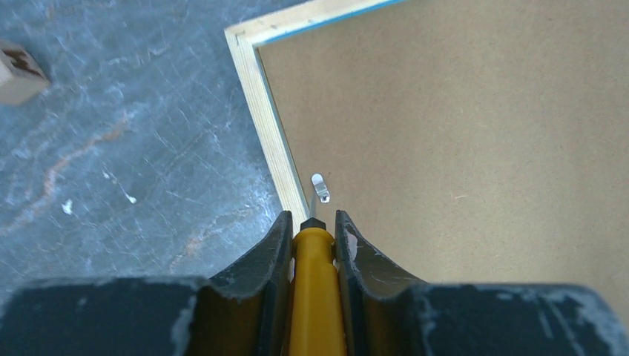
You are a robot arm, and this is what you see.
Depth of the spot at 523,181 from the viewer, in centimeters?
23.0 cm

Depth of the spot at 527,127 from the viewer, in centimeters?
22.5 cm

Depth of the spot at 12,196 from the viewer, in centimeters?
23.3 cm

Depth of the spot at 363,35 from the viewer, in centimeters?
21.6 cm

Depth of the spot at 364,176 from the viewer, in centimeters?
22.8 cm

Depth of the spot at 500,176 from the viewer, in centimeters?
23.0 cm

